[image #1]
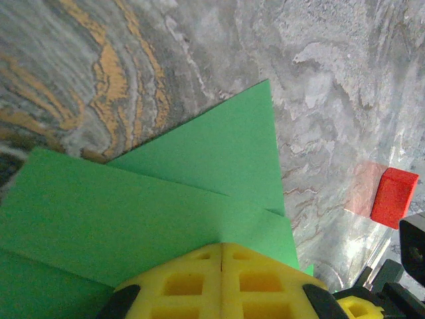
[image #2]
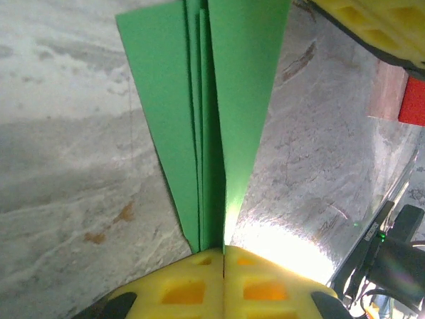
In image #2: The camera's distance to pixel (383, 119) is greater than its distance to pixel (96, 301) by 0.163m.
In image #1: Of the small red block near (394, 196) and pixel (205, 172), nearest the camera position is pixel (205, 172).
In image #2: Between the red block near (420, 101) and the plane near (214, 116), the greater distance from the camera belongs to the red block.
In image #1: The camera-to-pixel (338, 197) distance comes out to 0.186m.
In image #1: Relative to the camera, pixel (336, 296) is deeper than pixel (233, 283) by 0.116m.
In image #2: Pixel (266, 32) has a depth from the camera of 0.076m.
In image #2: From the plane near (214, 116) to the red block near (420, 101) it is 0.268m.
